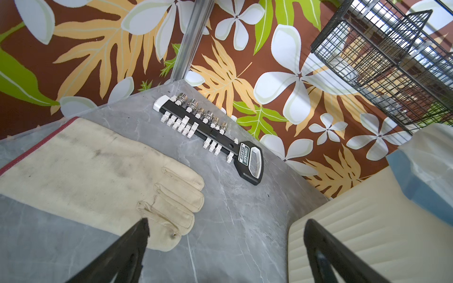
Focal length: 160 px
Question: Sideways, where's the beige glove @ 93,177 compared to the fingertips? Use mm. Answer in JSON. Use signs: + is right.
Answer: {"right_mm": -185}

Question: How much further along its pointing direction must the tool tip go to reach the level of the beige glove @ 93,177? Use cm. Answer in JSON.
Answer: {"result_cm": 11.9}

